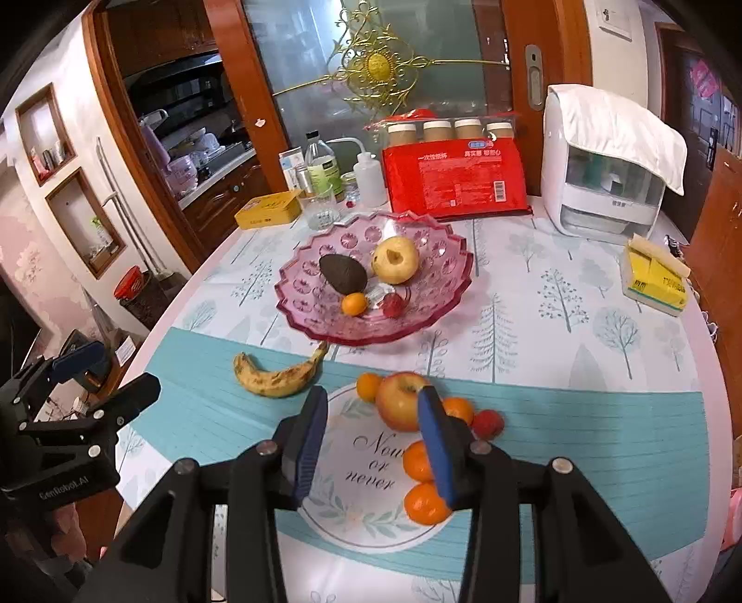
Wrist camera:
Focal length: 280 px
[request] Find the distance between the red berry at <488, 424> and the yellow apple at <395, 260>. A rough figure will do.
[reply] 26 centimeters
[request] What does the yellow apple at <395, 260> measure across? A rough figure will do.
[reply] 7 centimeters
